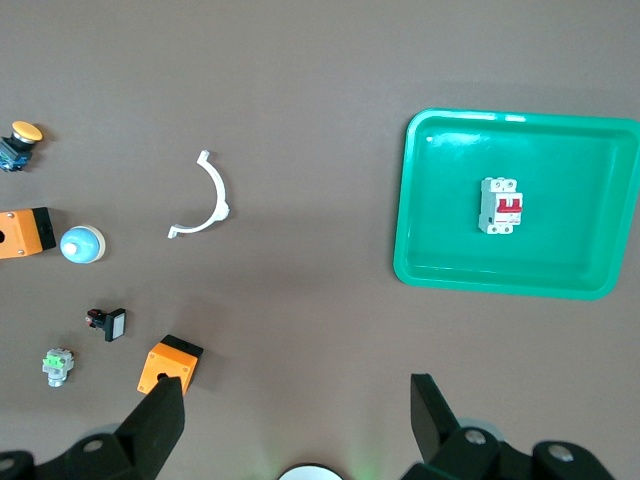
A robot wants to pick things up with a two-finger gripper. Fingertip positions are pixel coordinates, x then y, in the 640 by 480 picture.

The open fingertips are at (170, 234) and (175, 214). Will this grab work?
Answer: No

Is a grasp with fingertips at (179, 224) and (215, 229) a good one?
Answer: No

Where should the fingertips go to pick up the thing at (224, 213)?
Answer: [[211, 205], [234, 217]]

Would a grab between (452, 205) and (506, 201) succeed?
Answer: No

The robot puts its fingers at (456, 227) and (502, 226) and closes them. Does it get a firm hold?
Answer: No

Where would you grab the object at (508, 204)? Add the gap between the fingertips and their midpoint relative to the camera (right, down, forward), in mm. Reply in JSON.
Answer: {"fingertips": [[476, 205], [525, 207]], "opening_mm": 70, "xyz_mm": [254, -50, 549]}

